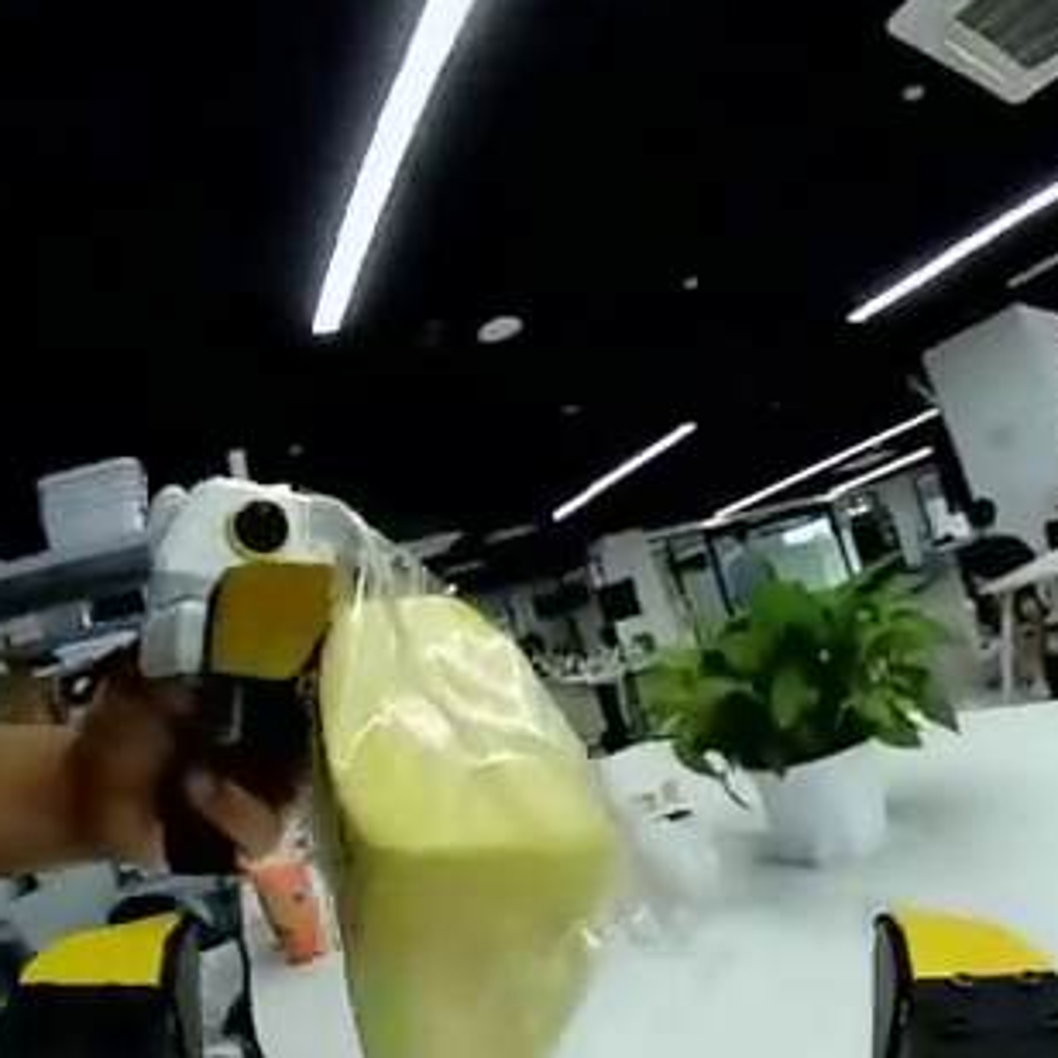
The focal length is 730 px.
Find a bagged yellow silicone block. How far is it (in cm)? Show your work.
Position in the image: (475, 829)
Edge pixels: (339, 850), (613, 826)
Apparent span = √((613 - 339)² + (850 - 826)²) = 275 px
Real span ≈ 3.9 cm
Depth = focal length · real span / apparent span = 730 · 3.9 / 275 = 10.4 cm
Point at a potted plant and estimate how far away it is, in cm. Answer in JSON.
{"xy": [812, 681], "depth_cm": 71.0}
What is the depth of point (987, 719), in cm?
101.5
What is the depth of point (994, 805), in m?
0.69
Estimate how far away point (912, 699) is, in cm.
71.3
